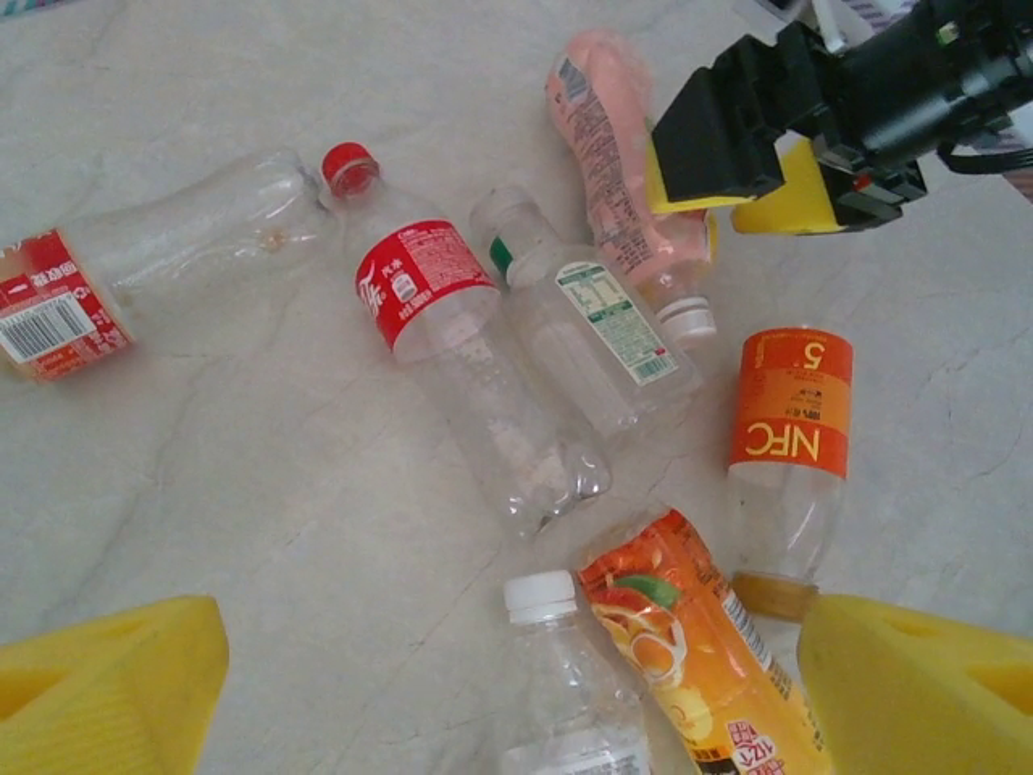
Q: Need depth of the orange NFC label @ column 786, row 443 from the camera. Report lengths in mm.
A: 319 millimetres
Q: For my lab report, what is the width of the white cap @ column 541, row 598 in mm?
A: 21 millimetres
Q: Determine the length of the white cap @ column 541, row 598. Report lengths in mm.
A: 31 millimetres
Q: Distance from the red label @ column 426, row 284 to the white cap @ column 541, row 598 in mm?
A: 156 millimetres
